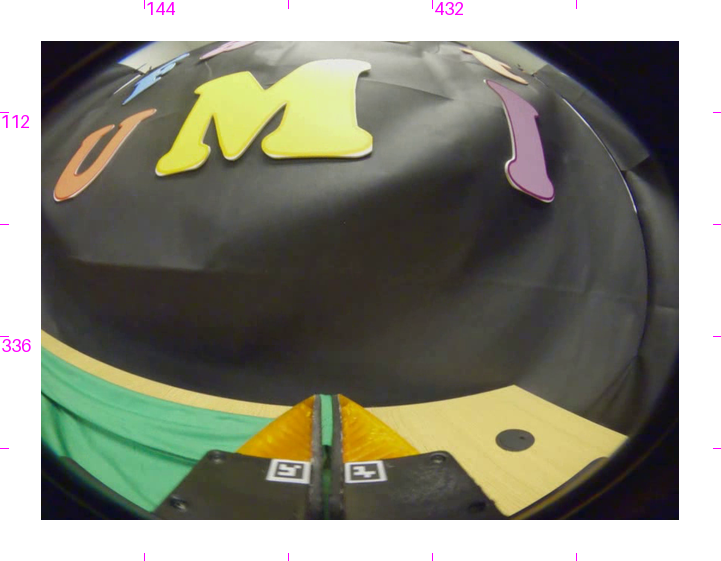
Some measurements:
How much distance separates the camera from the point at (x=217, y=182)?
Approximately 243 mm

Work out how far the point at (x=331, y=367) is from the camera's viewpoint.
Approximately 277 mm

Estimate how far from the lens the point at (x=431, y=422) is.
Approximately 241 mm

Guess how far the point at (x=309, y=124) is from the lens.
Approximately 255 mm

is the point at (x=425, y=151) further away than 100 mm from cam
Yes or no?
Yes

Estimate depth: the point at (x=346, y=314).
Approximately 274 mm

